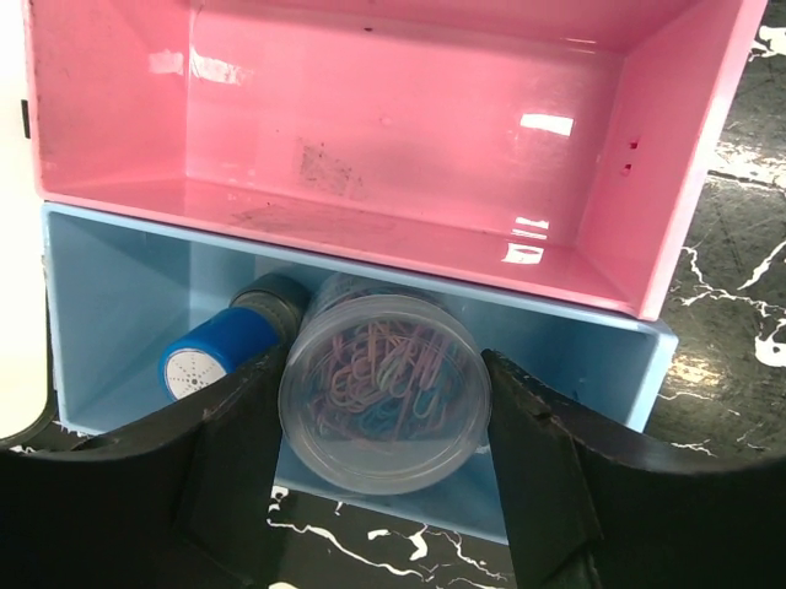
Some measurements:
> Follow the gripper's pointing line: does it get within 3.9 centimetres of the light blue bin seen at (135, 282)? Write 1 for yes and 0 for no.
0
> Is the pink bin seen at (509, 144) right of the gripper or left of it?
Going by the photo, right.
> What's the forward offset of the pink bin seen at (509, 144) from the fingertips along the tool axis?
About 7.2 centimetres.
